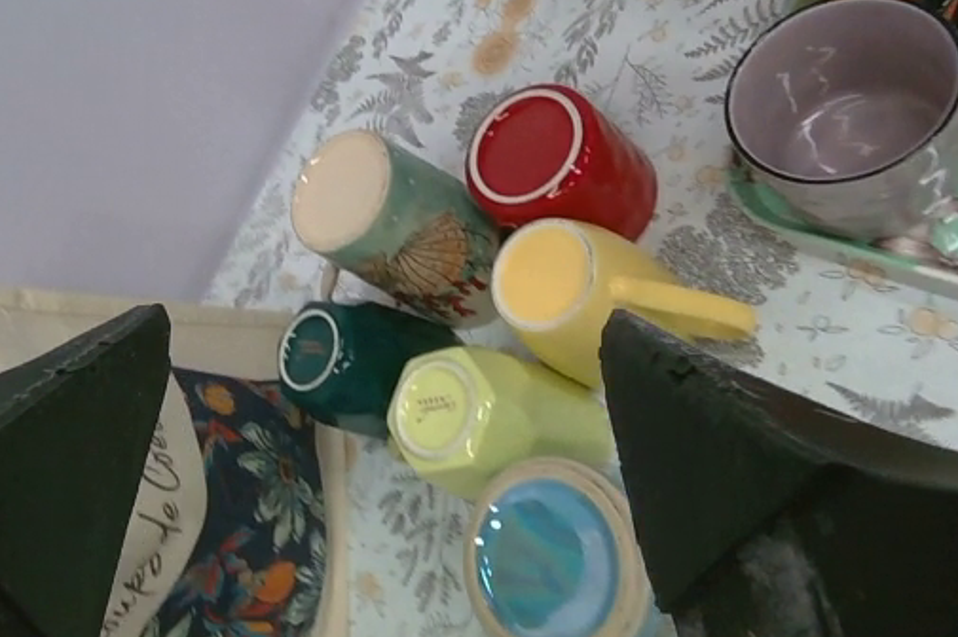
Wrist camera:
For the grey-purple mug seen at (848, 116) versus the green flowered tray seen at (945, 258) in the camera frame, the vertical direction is up.
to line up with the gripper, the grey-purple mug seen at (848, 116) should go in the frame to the left.
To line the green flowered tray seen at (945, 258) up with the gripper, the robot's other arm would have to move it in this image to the left.
